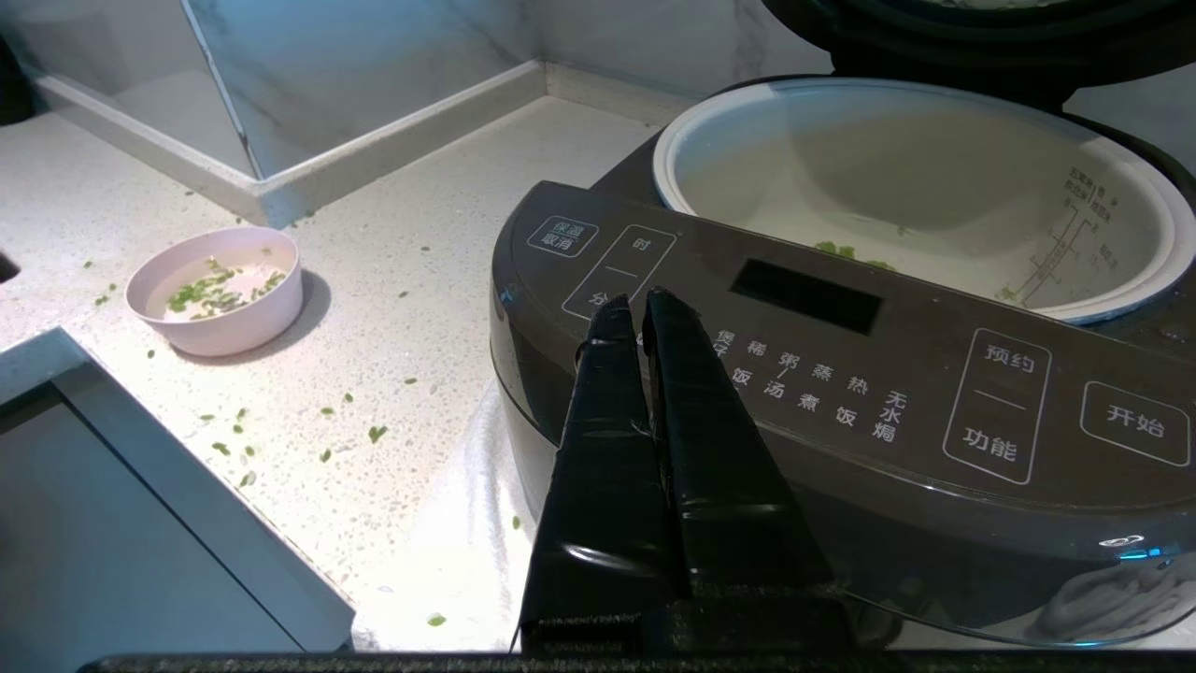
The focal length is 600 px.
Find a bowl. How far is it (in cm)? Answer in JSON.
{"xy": [230, 319], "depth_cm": 38.3}
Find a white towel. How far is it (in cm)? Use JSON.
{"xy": [454, 573], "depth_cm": 29.3}
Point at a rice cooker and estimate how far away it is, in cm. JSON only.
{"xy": [919, 239], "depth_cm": 36.6}
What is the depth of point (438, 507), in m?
0.318
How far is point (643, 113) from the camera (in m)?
0.644
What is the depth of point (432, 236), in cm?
49.2
